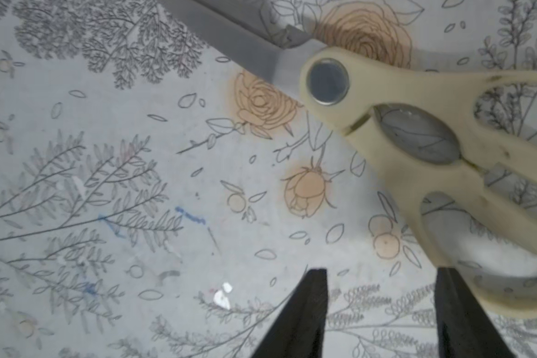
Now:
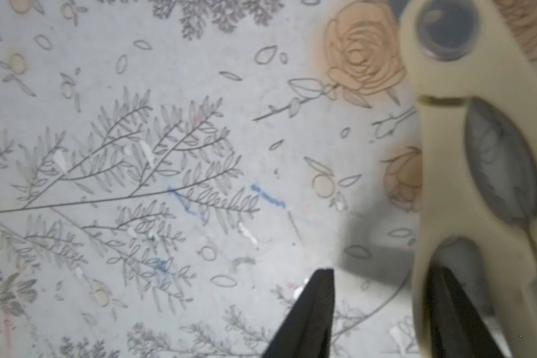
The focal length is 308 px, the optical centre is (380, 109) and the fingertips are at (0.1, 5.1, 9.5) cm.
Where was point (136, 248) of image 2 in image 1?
[66, 275]
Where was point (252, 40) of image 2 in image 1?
[175, 89]
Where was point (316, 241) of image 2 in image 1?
[231, 250]
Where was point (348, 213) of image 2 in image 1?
[257, 223]
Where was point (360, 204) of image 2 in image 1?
[266, 215]
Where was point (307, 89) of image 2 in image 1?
[221, 127]
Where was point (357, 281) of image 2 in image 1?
[266, 279]
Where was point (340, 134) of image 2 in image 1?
[249, 160]
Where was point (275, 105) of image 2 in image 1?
[195, 140]
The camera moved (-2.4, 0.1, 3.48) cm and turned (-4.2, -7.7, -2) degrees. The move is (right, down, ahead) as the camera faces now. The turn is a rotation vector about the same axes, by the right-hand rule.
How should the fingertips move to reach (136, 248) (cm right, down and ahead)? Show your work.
In image 1: (66, 275)
Lens distortion: small, but non-square pixels can throw off triangulation
Depth ~ 12.3 cm
Right of the camera ~ -9.8 cm
Down from the camera ~ 5.2 cm
Offset = (right, down, depth) - fingertips = (-9.8, 5.2, 12.3) - (0.1, 5.1, 9.5) = (-9.9, 0.1, 2.8) cm
Would the fingertips close on that exact spot? no
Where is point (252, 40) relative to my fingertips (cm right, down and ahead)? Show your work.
In image 1: (175, 89)
Lens distortion: small
With the camera's turn undone = (175, 89) rotated by (4.2, 7.7, 2) degrees = (230, 62)
Parallax in x = 230 - 252 = -22 px
Pixels from centre = 230 - 380 = -150 px
Depth = (focal length * move right - pixels from centre * move ahead) / parallax = (308 * (-2.4) - (-150) * 3.48) / (-22) = (-739.2 - (-522)) / (-22) = -217.2 / (-22) = 9.9 cm
Right of the camera ~ -4.1 cm
Down from the camera ~ -2.0 cm
Offset = (right, down, depth) - fingertips = (-4.1, -2.0, 9.9) - (0.1, 5.1, 9.5) = (-4.2, -7.1, 0.4) cm
Would the fingertips close on that exact spot? no
